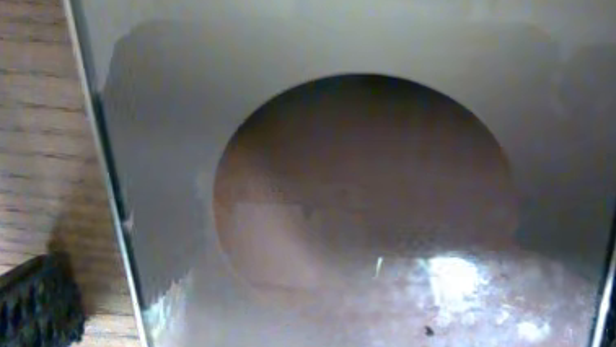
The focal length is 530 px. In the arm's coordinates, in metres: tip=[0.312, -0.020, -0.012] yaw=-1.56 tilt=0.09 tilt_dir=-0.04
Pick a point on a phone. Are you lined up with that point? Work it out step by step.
Phone: pixel (369, 8)
Where the gripper would land: (344, 288)
Error right in the image: about 0.003 m
Error up in the image: about 0.053 m
Image right, in the arm's axes = (cos(yaw), sin(yaw)) = (cos(-1.56), sin(-1.56)) = (0.011, -1.000)
Image up, in the arm's axes = (-sin(yaw), cos(yaw)) = (1.000, 0.011)
Move = error right * image right + error up * image up = 0.003 * (0.011, -1.000) + 0.053 * (1.000, 0.011) = (0.053, -0.002) m
Goal = tip + move = (0.312, -0.020) + (0.053, -0.002) = (0.365, -0.022) m
Length of the move = sqrt(0.053^2 + (-0.002)^2) = 0.053 m
Lined up (within 0.02 m)? 0.053 >= 0.02, so no
